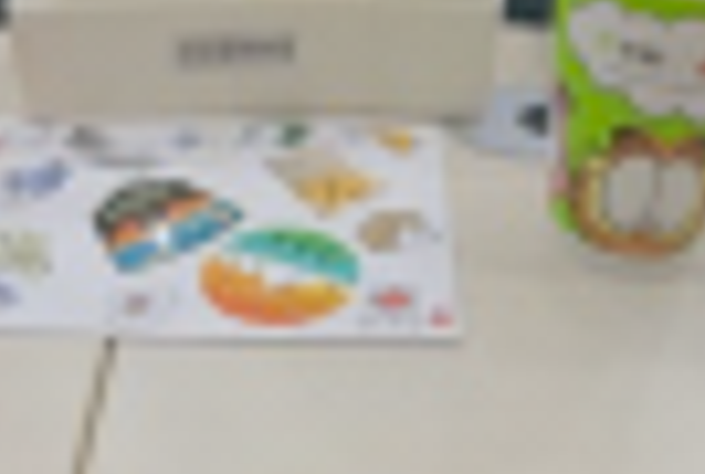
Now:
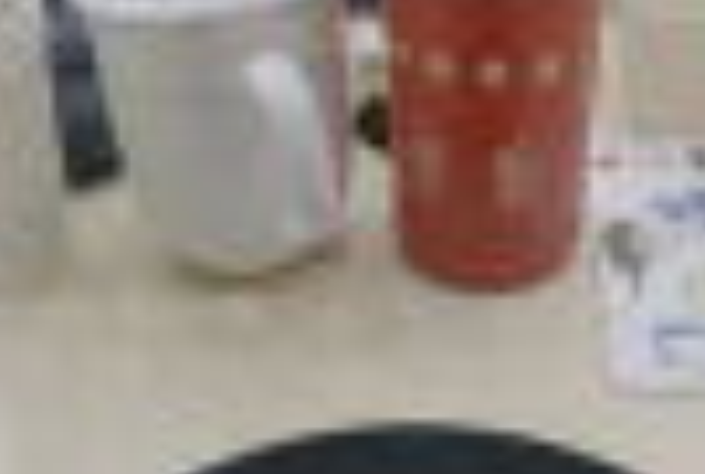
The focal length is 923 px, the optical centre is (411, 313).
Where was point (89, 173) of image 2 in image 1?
out of view
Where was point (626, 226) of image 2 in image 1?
out of view
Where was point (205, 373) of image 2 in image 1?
out of view
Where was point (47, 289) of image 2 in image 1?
out of view
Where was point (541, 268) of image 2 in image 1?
out of view
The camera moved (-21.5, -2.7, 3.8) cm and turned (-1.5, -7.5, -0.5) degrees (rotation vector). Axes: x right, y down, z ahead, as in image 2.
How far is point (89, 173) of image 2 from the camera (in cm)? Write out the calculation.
Match in image 1: out of view, so can't triangulate
Depth ≈ 36.4 cm
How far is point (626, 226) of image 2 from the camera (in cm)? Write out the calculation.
Match in image 1: out of view, so can't triangulate
Depth ≈ 33.2 cm
